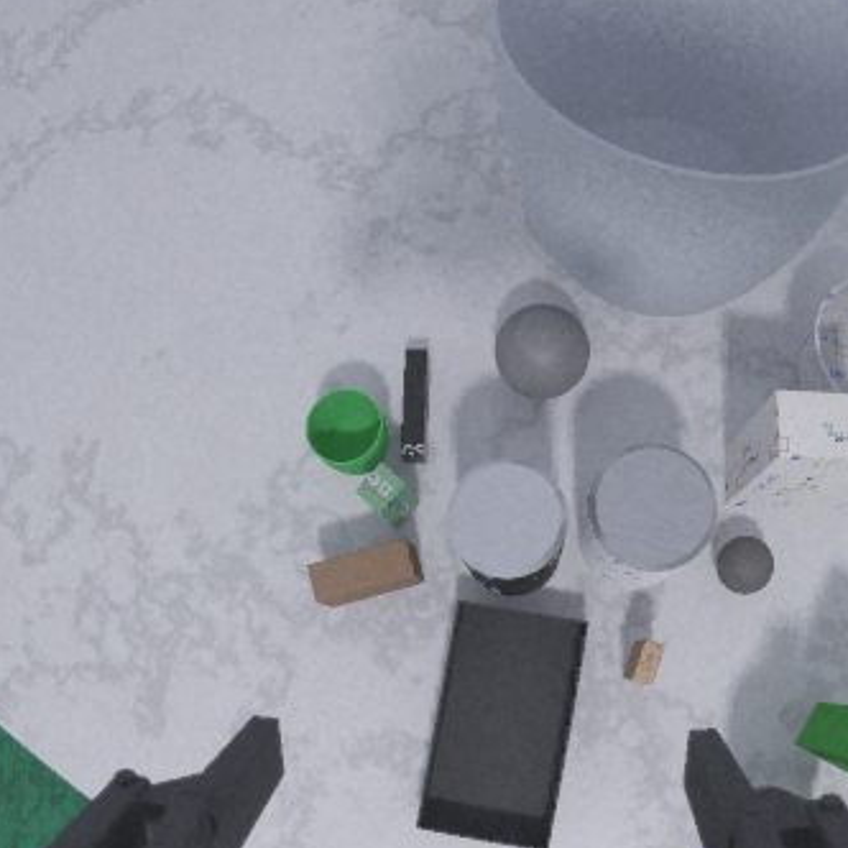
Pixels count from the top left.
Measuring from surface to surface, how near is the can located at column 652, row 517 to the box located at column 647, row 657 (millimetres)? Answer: about 35 millimeters
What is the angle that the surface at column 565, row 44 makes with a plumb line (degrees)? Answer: about 7 deg
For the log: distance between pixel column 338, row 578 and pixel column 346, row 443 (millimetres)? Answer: about 112 millimeters
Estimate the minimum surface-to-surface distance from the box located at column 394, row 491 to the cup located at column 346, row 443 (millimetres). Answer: about 14 millimeters
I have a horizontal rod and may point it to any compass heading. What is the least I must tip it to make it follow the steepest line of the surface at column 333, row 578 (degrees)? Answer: about 0 deg
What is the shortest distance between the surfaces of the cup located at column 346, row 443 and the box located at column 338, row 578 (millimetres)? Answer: about 57 millimeters
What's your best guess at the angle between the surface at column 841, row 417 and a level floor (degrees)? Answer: about 0 deg
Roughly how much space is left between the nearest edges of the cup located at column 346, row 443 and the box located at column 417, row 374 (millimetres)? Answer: about 9 millimeters
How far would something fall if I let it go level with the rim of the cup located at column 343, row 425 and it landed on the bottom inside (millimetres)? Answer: about 45 millimeters
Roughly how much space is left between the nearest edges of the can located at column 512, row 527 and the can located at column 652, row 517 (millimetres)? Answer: about 12 millimeters
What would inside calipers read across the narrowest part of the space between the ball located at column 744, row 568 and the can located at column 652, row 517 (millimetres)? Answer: about 22 millimeters
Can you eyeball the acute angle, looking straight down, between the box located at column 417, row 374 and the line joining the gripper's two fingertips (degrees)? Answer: about 89 deg
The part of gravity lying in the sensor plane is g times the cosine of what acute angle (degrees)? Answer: about 71 deg
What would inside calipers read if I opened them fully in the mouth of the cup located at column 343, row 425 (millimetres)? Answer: about 50 millimeters
